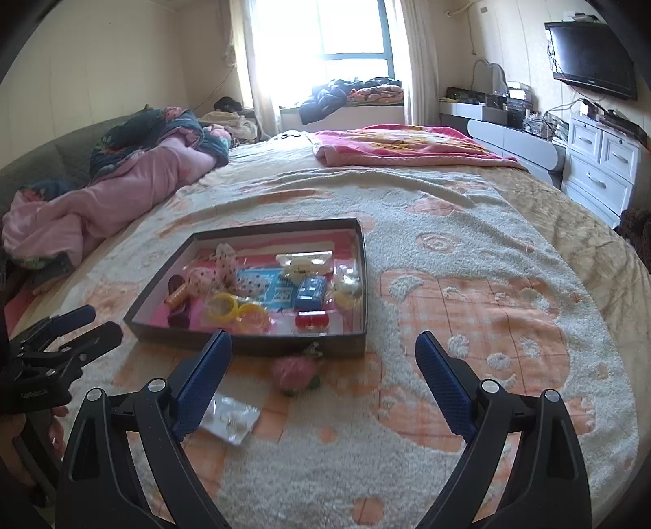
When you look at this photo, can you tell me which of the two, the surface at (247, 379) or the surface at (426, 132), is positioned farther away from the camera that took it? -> Probably the surface at (426, 132).
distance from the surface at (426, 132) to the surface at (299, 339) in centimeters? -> Approximately 153.1 centimetres.
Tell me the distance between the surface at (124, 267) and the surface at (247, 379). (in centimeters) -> 46.0 centimetres
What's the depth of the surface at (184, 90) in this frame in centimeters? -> Maybe 207.4 centimetres.
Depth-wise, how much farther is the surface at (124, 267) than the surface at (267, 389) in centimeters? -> About 23.7 centimetres.
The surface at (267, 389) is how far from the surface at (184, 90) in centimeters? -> Around 330.4 centimetres, point to point.
